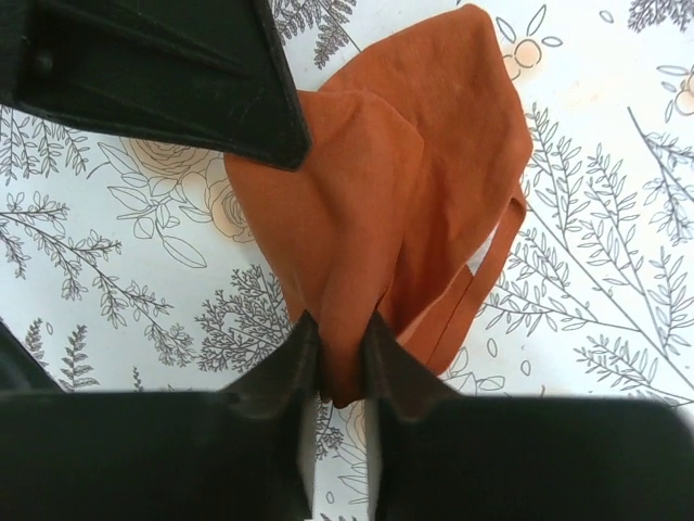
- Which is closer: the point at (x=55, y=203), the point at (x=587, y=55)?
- The point at (x=587, y=55).
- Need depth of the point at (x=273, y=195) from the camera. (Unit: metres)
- Approx. 0.137 m.
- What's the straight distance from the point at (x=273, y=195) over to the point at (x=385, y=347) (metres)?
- Approx. 0.063 m.
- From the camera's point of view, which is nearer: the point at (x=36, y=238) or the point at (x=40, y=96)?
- The point at (x=40, y=96).
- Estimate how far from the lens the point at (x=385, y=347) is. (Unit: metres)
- Approx. 0.105 m.
